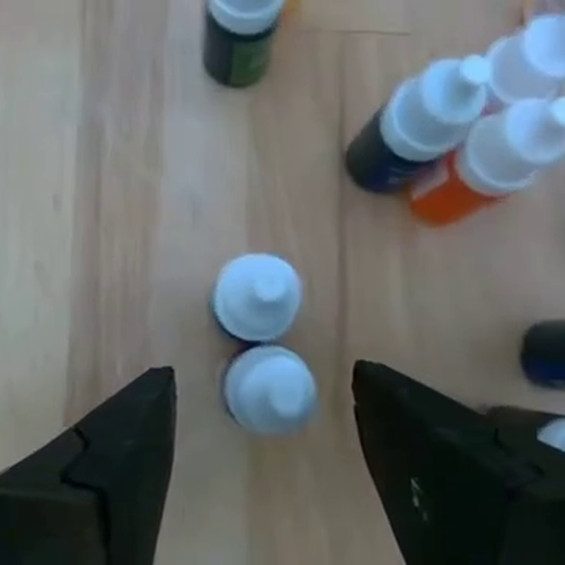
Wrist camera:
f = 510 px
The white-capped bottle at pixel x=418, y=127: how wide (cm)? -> 1.8 cm.
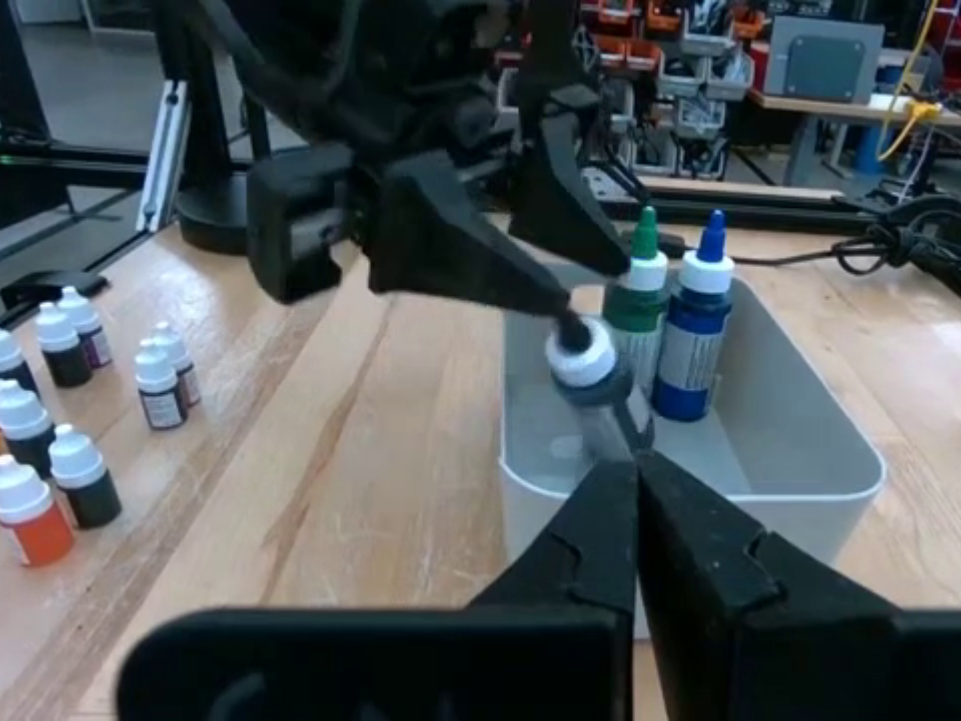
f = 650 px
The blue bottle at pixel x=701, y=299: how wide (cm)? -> 3.0 cm.
